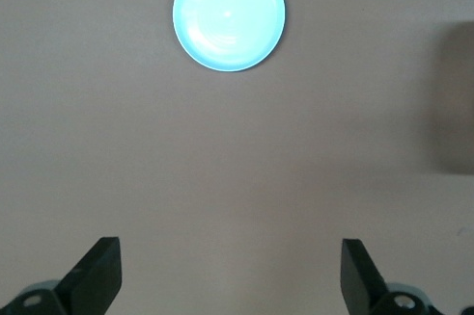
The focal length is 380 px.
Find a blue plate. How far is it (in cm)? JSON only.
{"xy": [228, 3], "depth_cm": 62.1}
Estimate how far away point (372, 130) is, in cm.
63.9
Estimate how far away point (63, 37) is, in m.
0.652
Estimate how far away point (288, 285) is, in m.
0.686
